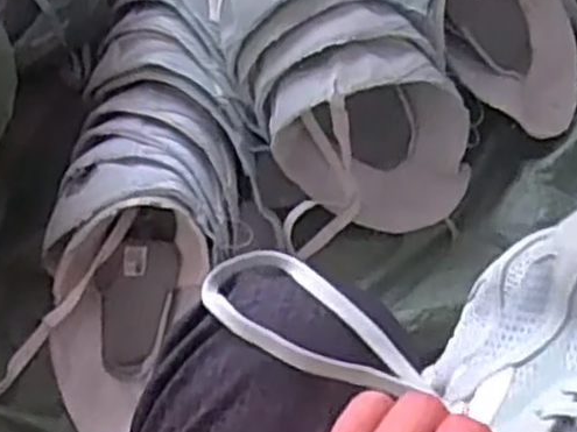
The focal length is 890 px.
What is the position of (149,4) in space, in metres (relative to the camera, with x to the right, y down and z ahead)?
(-0.132, -0.203, 0.853)

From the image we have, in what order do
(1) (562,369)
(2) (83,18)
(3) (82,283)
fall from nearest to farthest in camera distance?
(1) (562,369)
(3) (82,283)
(2) (83,18)

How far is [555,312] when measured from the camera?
0.385 m

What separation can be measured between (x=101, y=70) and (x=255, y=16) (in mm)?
185

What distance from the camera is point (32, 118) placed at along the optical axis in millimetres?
918

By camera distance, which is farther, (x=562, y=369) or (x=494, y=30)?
(x=494, y=30)

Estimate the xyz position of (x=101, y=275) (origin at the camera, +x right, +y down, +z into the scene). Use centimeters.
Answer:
(-17.1, 5.4, 82.9)

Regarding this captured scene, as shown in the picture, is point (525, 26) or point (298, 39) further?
point (525, 26)

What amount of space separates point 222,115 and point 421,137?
19.0cm

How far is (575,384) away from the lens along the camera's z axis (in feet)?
1.145

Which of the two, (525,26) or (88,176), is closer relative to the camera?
(88,176)

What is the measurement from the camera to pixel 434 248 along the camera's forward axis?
2.776 ft

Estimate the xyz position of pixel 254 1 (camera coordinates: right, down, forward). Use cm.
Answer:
(-2.8, -18.0, 74.4)

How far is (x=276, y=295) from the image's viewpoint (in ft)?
1.258

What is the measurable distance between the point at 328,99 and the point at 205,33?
0.553ft

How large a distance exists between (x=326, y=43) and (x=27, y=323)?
40.8 cm

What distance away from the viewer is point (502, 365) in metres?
0.382

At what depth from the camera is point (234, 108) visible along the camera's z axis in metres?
0.812

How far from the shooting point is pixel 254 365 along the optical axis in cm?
36.4

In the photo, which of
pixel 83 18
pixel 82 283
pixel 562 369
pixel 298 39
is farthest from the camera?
pixel 83 18

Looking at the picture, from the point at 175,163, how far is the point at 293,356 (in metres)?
0.439

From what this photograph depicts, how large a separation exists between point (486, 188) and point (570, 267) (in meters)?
0.504

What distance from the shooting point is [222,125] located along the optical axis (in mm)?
815
